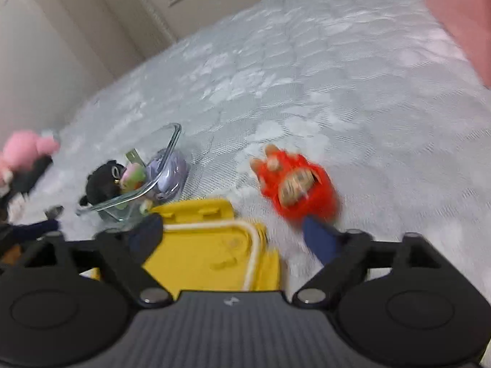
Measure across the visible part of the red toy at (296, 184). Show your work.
True size: about 5.0 cm
Endpoints: (273, 204), (319, 166)
Apparent size = sqrt((319 - 273)^2 + (204 - 166)^2) = 60 px
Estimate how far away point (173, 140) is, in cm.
34.8
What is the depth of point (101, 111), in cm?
108.6
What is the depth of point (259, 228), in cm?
23.3
